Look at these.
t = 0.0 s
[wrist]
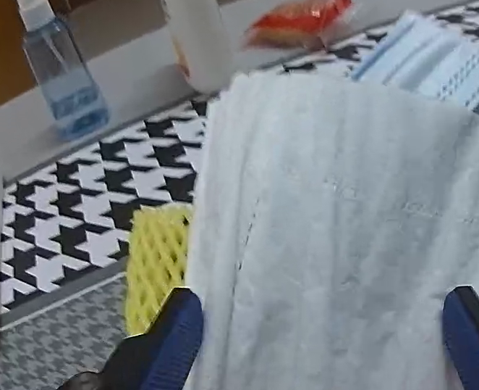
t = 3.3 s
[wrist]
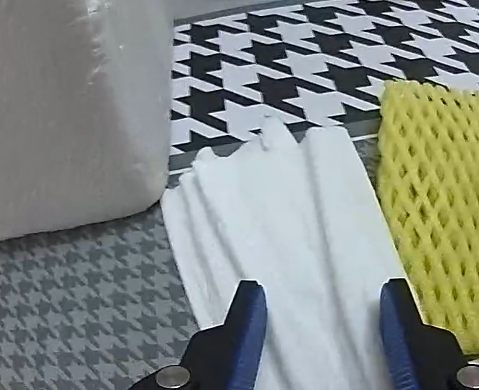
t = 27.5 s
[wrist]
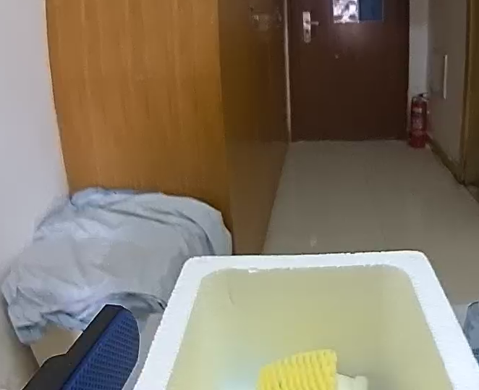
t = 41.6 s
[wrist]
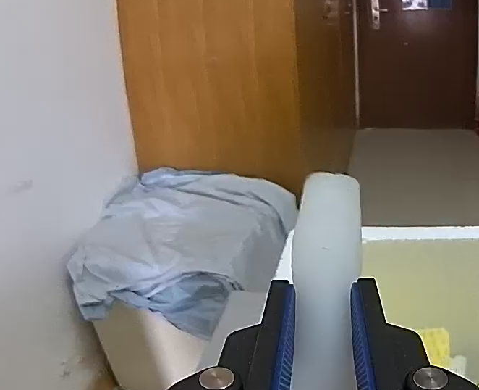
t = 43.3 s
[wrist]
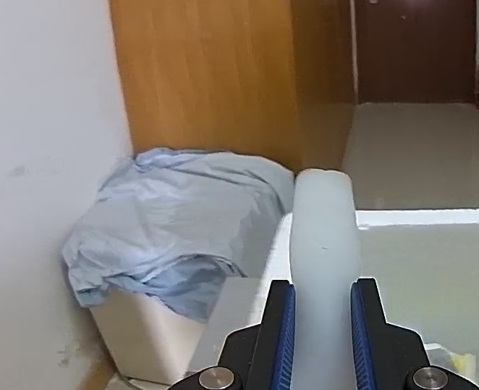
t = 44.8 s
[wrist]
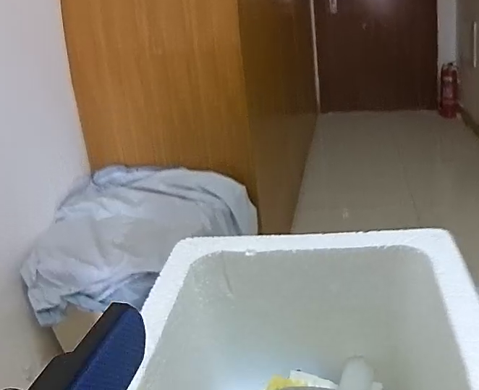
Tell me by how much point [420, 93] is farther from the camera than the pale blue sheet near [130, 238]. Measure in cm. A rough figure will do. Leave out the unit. 236
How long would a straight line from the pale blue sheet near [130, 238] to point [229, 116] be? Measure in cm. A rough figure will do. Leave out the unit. 47
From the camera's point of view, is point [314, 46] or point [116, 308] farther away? point [314, 46]
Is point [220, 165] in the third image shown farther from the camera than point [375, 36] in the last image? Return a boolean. false
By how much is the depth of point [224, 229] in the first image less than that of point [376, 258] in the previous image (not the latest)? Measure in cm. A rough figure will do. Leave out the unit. 14
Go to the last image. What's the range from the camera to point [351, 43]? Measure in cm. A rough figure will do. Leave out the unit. 347
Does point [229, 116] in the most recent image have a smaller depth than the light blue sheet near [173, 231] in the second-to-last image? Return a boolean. false
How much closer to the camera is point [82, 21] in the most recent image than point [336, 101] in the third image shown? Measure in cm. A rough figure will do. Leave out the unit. 242
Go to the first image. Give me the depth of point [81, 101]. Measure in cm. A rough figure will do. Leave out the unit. 31
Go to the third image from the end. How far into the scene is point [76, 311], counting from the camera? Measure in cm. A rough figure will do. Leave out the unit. 122
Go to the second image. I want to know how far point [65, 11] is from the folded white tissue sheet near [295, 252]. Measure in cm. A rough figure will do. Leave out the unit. 10
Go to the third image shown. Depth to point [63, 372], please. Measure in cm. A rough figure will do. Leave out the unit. 9
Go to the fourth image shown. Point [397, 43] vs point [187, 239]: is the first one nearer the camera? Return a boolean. false
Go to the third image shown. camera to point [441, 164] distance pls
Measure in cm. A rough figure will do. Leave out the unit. 308
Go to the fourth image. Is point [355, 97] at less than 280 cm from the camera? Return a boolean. false
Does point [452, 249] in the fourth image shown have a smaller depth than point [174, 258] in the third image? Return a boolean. true
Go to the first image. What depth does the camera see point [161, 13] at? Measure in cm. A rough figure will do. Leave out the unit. 269
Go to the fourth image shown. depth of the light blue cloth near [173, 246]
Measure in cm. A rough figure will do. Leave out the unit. 115
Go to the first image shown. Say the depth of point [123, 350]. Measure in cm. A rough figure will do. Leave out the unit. 9
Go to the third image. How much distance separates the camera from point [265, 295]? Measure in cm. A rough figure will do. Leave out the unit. 32
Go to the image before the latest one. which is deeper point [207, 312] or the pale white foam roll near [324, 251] point [207, 312]
